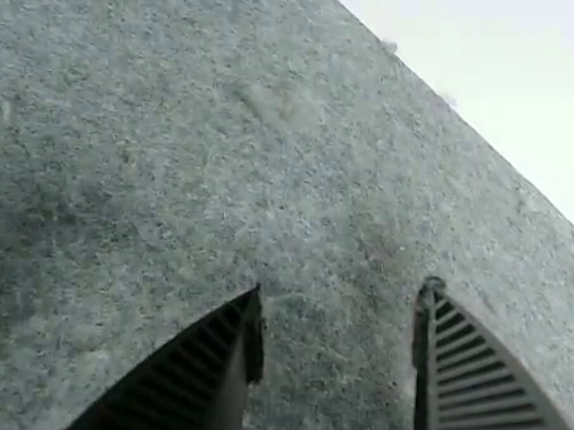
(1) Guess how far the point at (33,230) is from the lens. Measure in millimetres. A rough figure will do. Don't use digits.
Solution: one hundred ninety-eight millimetres
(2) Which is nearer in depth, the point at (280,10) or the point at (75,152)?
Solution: the point at (75,152)
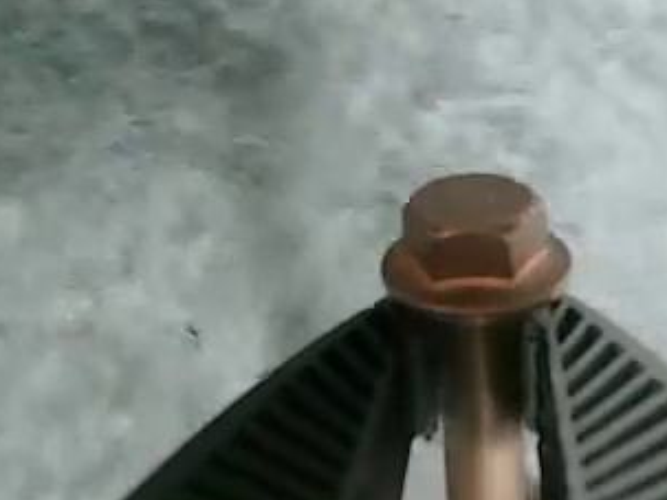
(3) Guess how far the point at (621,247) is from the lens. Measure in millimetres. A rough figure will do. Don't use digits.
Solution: two hundred eight millimetres
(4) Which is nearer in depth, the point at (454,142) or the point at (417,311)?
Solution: the point at (417,311)
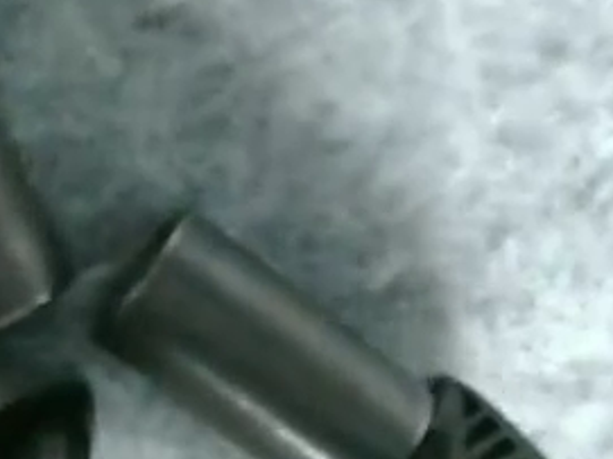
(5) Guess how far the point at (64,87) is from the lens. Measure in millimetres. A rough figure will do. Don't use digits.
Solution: one hundred six millimetres
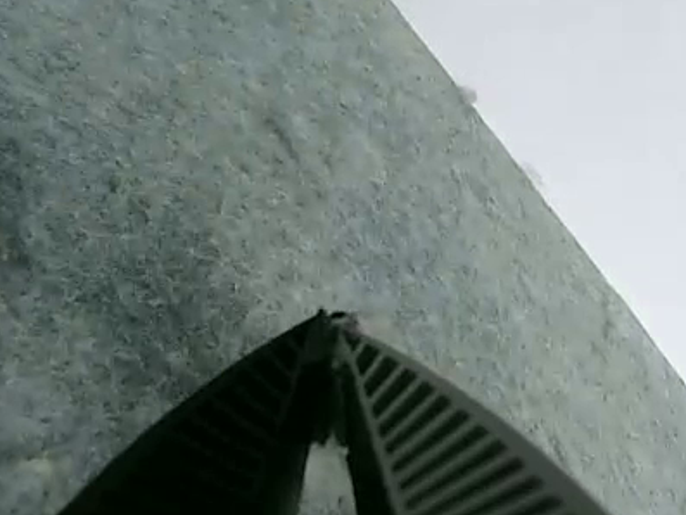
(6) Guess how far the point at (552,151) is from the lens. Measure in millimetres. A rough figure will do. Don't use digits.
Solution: four hundred thirty-nine millimetres
